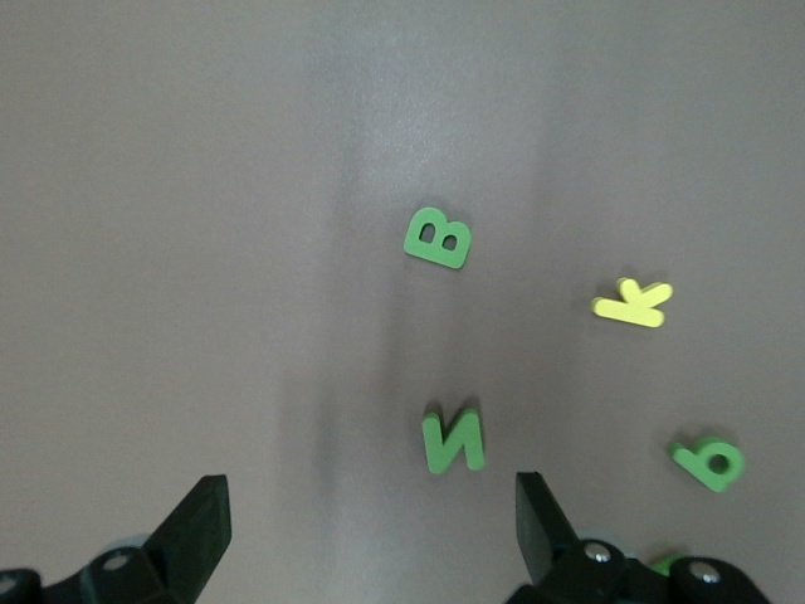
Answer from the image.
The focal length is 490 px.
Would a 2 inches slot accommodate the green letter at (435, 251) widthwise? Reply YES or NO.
YES

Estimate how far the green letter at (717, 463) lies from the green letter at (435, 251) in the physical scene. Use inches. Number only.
7.3

